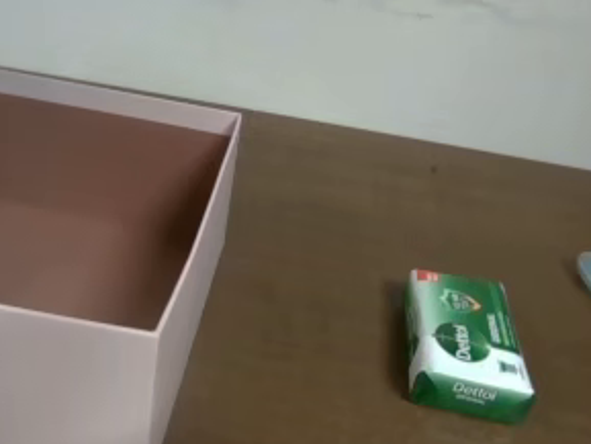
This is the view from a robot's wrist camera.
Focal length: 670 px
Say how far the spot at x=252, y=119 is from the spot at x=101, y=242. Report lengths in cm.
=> ~24.4 cm
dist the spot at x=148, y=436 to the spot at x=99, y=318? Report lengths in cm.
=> ~12.1 cm
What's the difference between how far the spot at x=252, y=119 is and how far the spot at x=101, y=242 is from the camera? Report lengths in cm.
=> ~20.4 cm
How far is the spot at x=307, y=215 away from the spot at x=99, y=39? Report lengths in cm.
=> ~27.7 cm
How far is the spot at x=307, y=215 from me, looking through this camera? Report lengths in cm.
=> ~47.9 cm
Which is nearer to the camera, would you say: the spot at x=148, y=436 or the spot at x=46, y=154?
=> The spot at x=148, y=436
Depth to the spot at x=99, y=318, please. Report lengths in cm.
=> ~34.9 cm
